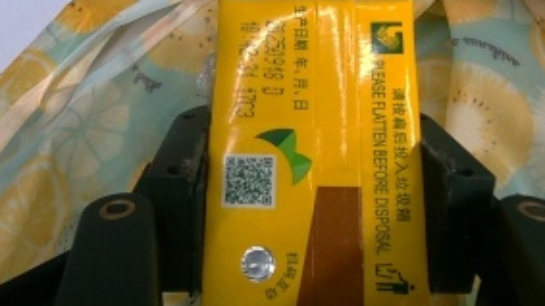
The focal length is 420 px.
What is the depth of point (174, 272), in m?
0.07
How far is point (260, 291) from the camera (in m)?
0.08
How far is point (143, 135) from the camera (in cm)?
17.2
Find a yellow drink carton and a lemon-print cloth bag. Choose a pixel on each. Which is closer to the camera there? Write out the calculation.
Yellow drink carton: at (314, 160), depth ≈ 8.3 cm
Lemon-print cloth bag: at (530, 25), depth ≈ 15.8 cm
Compare the depths: 8.3 < 15.8
Closer: yellow drink carton
